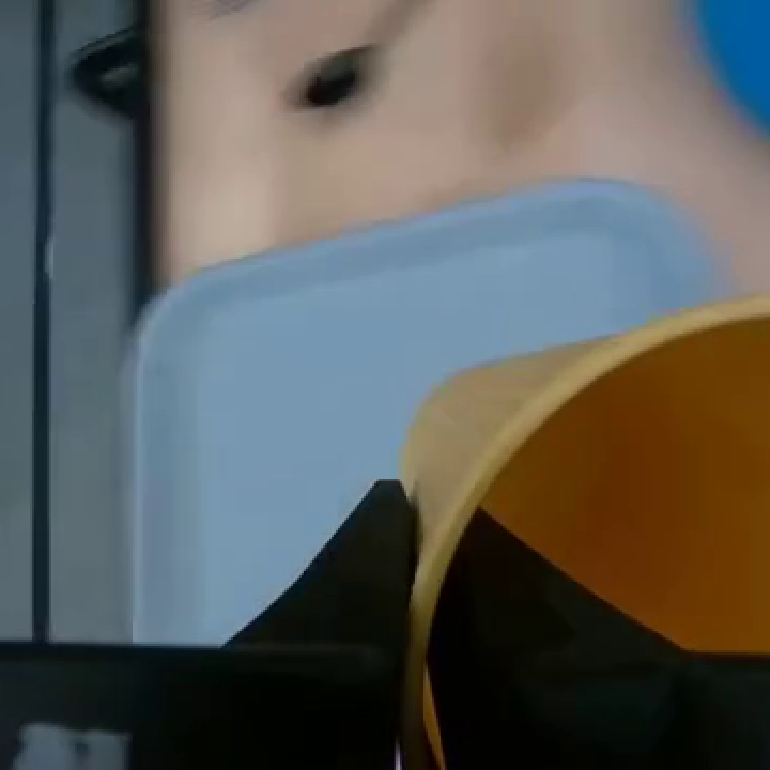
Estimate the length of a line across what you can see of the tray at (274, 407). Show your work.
True span: about 34.0 cm
Edges: (132, 512), (602, 180)
Apparent span = sqrt((602 - 132)^2 + (512 - 180)^2) = 575 px
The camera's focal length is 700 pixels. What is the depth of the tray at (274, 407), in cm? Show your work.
Distance from the camera = focal length * true span / apparent span = 700 * 34.0 / 575 = 41.4 cm
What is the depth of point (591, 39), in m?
0.363
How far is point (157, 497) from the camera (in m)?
0.455
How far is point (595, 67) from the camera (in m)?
0.361
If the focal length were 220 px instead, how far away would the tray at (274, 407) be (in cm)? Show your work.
Distance from the camera = focal length * true span / apparent span = 220 * 34.0 / 575 = 13.0 cm
